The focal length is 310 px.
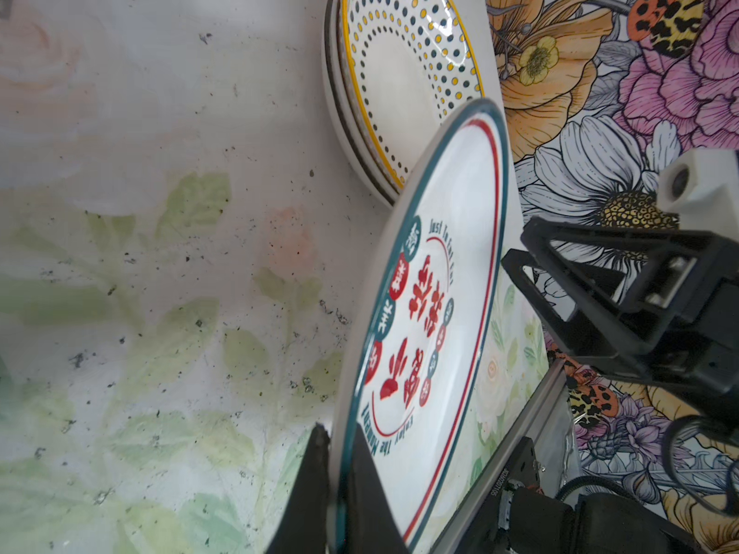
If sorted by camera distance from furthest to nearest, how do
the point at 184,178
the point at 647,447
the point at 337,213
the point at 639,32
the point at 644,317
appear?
the point at 647,447 → the point at 639,32 → the point at 337,213 → the point at 644,317 → the point at 184,178

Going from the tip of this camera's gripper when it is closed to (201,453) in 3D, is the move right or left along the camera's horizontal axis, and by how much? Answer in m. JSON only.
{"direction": "left", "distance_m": 0.080}

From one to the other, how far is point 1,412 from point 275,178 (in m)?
0.167

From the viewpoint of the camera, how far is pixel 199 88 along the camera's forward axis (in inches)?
6.74

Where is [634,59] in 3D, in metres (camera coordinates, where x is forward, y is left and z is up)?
(0.472, -0.374, 0.290)

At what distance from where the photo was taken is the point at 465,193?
0.161 metres

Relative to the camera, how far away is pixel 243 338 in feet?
0.587

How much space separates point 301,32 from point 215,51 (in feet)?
0.263

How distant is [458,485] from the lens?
338 mm

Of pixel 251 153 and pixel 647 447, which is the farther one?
pixel 647 447

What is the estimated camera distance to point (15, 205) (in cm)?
11.4

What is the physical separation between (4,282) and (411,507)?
8.19 inches

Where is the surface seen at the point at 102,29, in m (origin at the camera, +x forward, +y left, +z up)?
(0.138, 0.132, 0.115)

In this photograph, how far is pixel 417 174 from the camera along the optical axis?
0.081 m

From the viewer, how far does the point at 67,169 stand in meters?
0.126

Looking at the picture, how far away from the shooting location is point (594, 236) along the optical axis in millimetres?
201

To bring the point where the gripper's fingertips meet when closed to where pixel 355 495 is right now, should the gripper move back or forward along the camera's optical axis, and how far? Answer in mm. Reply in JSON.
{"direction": "back", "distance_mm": 27}

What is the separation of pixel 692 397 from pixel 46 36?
0.376 metres

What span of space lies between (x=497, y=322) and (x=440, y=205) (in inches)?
13.31

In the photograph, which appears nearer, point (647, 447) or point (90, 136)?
point (90, 136)

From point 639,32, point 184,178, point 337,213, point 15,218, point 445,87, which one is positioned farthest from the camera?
point 639,32

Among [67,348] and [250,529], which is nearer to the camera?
[67,348]

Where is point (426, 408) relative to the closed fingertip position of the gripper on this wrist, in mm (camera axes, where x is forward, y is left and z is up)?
(81, -40, -20)

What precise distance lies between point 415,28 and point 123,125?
26.1 centimetres

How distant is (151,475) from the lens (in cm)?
14.3

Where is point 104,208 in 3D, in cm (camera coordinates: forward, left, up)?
(13.6, 12.6, 3.1)

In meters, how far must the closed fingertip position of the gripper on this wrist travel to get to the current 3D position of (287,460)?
0.122
